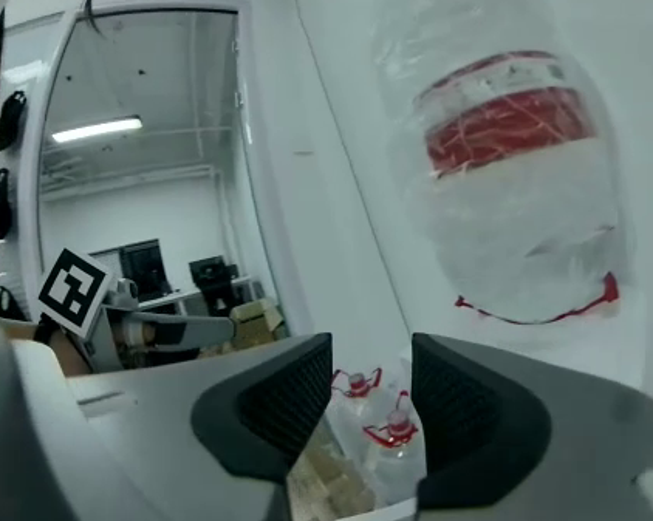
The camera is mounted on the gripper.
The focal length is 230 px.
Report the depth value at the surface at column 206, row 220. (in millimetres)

Around 4108 millimeters

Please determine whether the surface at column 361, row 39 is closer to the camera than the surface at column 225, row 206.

Yep

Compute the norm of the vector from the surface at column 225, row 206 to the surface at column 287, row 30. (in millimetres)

Around 3730 millimeters

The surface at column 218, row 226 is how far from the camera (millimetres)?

Around 4204 millimeters

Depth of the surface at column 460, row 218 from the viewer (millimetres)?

Around 214 millimeters

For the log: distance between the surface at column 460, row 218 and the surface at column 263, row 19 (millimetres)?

Around 1481 millimeters

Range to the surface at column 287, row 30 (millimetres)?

Around 911 millimeters

